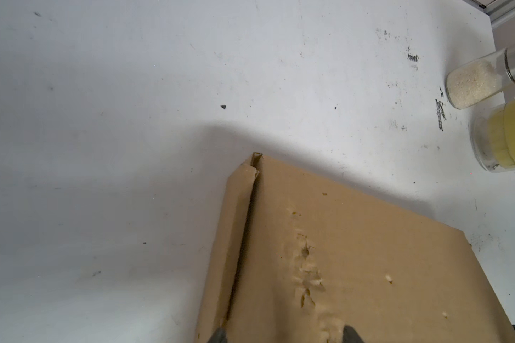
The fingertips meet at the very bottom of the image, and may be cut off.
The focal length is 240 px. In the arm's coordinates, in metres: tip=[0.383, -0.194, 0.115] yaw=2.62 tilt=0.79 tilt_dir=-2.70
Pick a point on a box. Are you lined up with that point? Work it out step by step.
Box: pixel (326, 258)
Going straight down, the gripper lands at: (233, 307)
Gap right in the image ≈ 0.046 m
Gap up in the image ≈ 0.026 m
Image right, in the arm's axes = (cos(yaw), sin(yaw)) = (cos(2.62), sin(2.62)) = (-0.867, 0.498)
Image up, in the arm's axes = (-sin(yaw), cos(yaw)) = (-0.498, -0.867)
Move = gap right × image right + gap up × image up = 0.046 × (-0.867, 0.498) + 0.026 × (-0.498, -0.867) = (-0.053, 0.000) m
Goal = tip + move = (0.383, -0.194) + (-0.053, 0.000) = (0.330, -0.194) m
Distance to move = √((-0.053)² + 0.000²) = 0.053 m
Lined up (within 0.02 m)? 0.053 ≥ 0.02, so no
